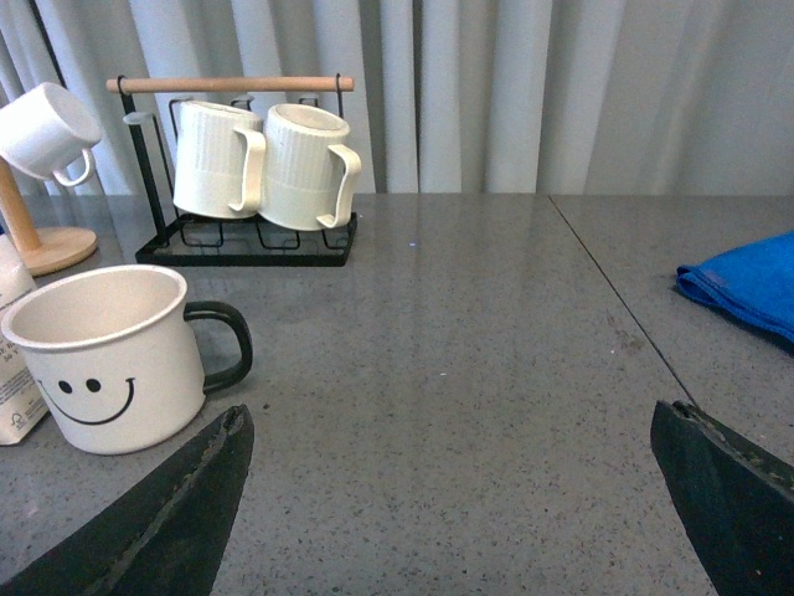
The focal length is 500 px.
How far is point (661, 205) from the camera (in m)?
0.68
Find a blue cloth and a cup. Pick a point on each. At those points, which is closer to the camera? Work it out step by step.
Blue cloth: pixel (744, 291), depth ≈ 41.6 cm
Cup: pixel (106, 353), depth ≈ 25.0 cm
Comparison: 25.0 < 41.6
Closer to the camera: cup
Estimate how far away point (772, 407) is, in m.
0.33
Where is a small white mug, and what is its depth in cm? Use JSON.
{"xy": [49, 129], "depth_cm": 45.9}
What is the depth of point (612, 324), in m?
0.42
